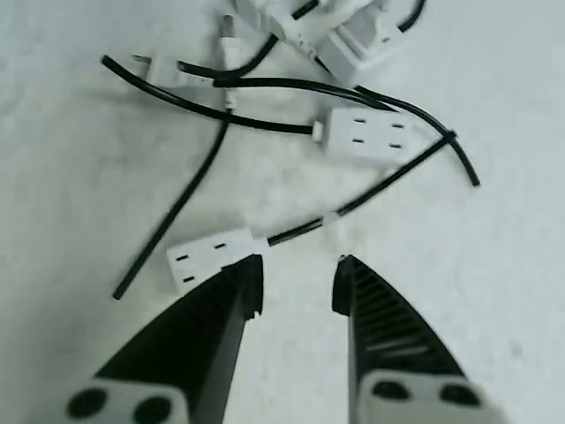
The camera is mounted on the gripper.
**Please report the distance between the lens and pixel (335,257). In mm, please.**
241 millimeters

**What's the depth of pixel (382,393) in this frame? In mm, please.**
76 millimeters

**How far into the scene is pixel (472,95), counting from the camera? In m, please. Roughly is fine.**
0.26 meters

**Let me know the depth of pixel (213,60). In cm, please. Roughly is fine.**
25 centimeters

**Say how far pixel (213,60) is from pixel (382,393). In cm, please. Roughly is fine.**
23 centimeters

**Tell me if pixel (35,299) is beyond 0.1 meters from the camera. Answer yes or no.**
yes

